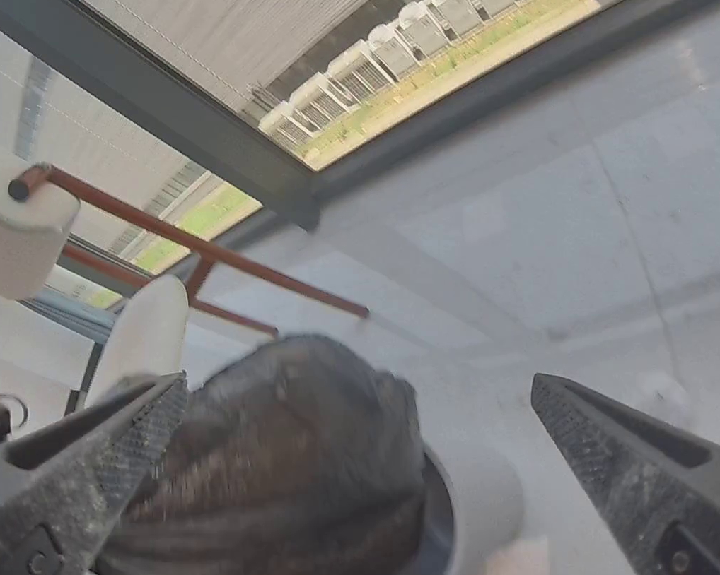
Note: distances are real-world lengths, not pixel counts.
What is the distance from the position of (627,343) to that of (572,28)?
575mm

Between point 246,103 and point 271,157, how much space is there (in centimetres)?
16.5

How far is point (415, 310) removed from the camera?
2.293 ft

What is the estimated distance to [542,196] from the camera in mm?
570

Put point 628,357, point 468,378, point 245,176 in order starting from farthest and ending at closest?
point 245,176 → point 468,378 → point 628,357

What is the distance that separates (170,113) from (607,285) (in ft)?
2.980

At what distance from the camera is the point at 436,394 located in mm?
613

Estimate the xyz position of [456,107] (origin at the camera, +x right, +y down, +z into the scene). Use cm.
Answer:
(21.5, -38.6, 72.3)

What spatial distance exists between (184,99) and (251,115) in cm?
17.0

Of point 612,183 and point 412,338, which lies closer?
point 612,183

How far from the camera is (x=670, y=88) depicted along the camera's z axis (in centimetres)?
42.2

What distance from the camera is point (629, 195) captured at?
0.460 m

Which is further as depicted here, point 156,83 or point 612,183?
point 156,83

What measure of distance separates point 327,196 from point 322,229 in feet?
0.336

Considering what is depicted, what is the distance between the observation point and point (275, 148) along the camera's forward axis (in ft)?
3.028

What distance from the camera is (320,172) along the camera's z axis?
1.005m

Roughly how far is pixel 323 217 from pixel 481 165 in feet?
1.607

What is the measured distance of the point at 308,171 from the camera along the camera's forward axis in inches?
39.73

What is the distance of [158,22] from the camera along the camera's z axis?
57.9 centimetres

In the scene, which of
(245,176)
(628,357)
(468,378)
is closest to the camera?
(628,357)

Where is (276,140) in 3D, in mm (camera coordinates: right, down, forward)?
(-229, -387, 916)

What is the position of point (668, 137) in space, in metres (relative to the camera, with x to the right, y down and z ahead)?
(0.474, -0.202, 0.422)
